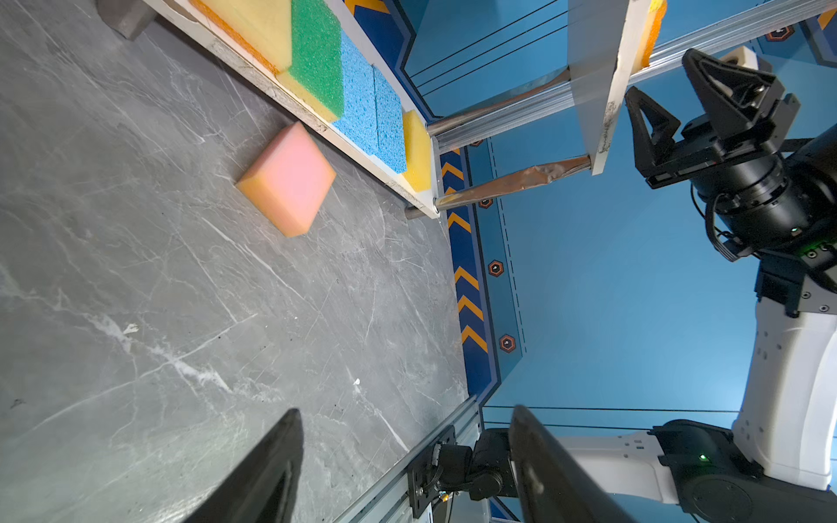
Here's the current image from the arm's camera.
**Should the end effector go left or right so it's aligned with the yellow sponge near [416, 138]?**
right

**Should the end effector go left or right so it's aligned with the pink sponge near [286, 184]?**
left

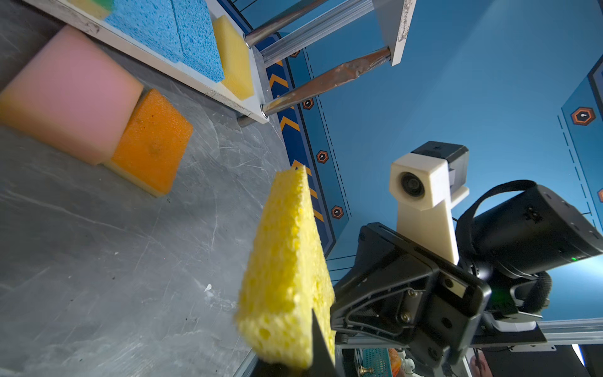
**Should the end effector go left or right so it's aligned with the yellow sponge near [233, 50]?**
left

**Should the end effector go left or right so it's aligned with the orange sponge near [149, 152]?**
left

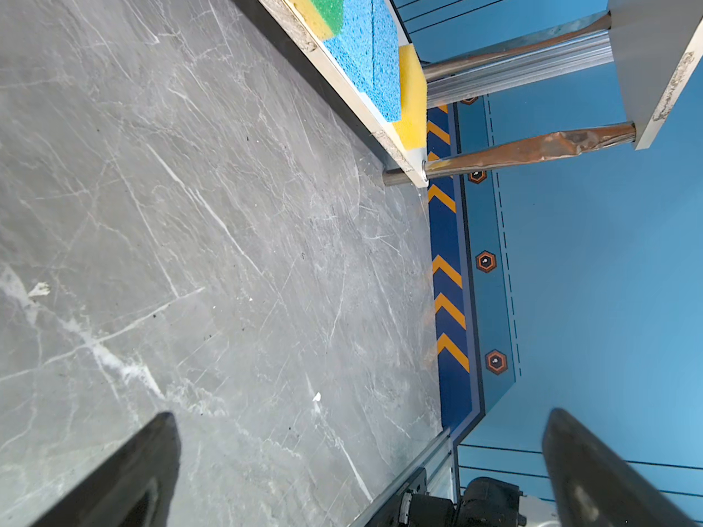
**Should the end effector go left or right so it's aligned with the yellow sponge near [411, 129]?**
right

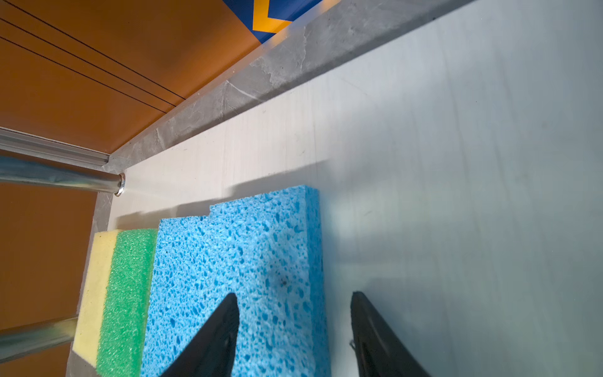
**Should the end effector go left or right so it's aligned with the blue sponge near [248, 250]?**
left

